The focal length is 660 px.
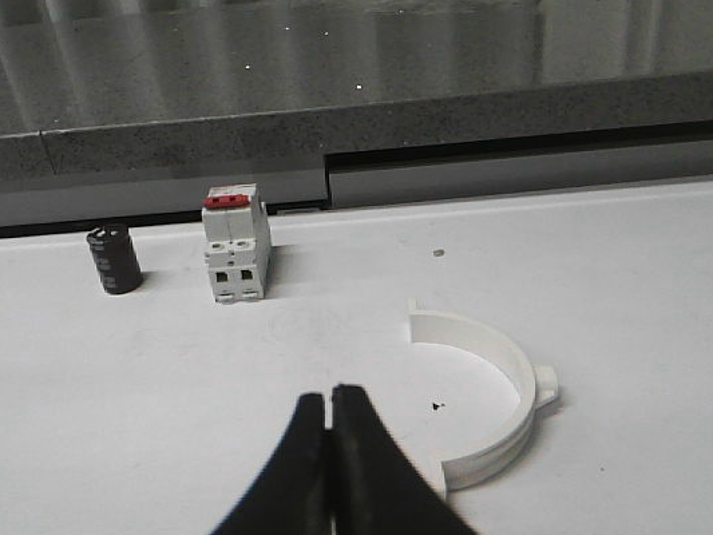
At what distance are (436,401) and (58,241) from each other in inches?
15.10

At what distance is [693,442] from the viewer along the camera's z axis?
33.2 centimetres

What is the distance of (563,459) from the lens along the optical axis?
0.329m

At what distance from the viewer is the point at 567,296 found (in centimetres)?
44.8

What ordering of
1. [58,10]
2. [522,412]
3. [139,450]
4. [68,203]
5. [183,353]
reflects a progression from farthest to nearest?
[58,10] > [68,203] > [183,353] > [139,450] > [522,412]

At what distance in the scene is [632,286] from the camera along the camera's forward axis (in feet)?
1.478

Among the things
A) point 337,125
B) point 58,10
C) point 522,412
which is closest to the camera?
point 522,412

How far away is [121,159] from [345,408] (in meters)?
0.498

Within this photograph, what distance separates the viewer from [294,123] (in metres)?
0.534

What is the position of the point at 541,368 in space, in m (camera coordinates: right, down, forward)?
(0.099, 0.055, 0.363)

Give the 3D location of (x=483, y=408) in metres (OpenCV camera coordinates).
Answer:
(0.069, 0.077, 0.364)

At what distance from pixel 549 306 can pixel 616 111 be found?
18.9 cm

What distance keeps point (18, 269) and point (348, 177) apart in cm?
28.9

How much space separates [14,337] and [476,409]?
319 mm

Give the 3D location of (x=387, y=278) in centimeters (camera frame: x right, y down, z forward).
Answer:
(2.2, 0.8, 48.4)

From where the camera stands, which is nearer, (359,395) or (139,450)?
(359,395)

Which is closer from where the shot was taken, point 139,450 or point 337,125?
point 139,450

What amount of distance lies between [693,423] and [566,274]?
147 millimetres

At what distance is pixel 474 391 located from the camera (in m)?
0.376

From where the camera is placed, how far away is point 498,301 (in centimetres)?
44.8

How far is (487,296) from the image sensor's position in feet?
1.494

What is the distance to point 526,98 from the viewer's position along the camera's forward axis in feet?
1.715

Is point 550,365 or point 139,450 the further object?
point 550,365
